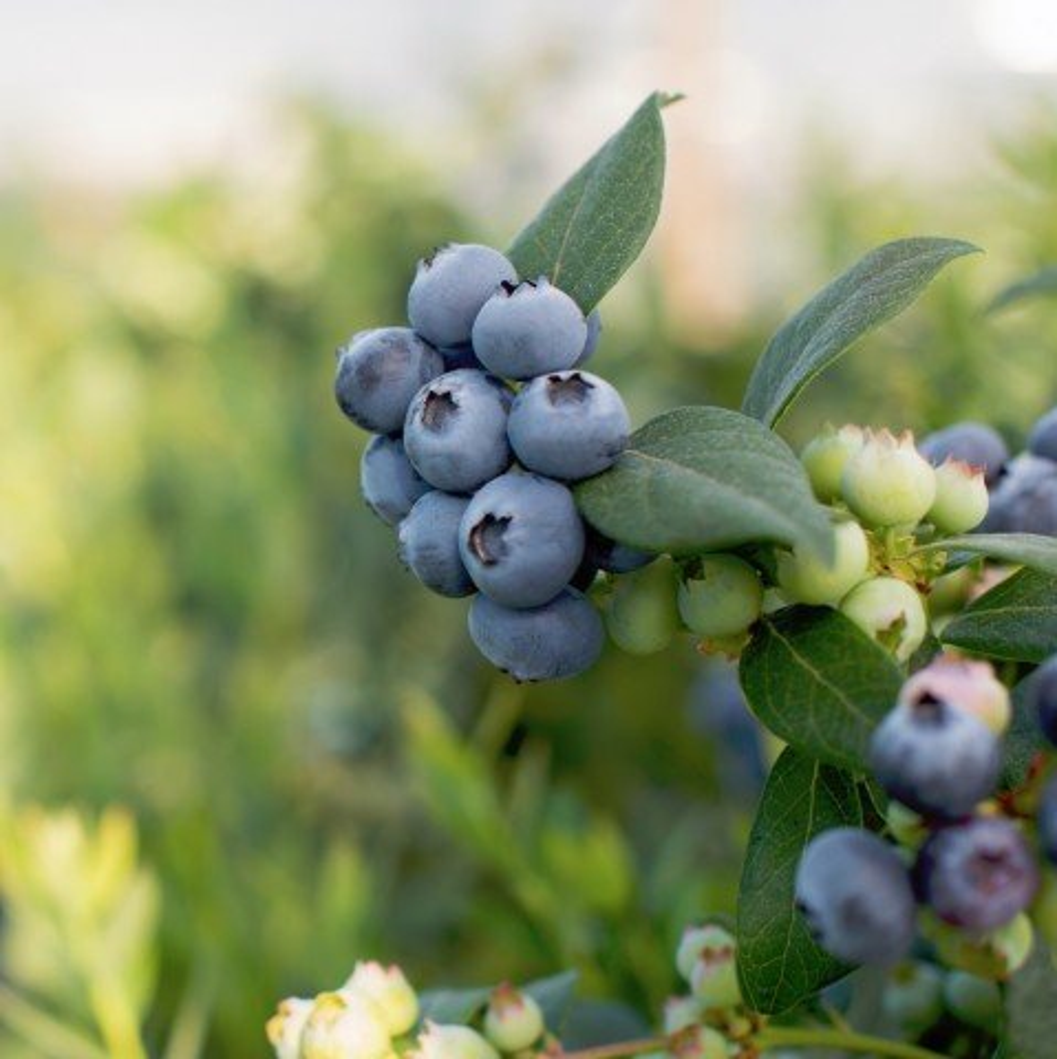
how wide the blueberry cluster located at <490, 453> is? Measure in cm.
3.4 cm.

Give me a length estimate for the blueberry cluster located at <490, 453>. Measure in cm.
5.5 cm.

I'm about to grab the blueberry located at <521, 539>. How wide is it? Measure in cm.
1.6 cm.

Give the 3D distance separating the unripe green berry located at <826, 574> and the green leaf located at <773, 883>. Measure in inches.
1.7 in.

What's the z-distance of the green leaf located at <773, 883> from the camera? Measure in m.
0.292 m.

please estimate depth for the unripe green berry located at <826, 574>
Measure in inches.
11.0 in.

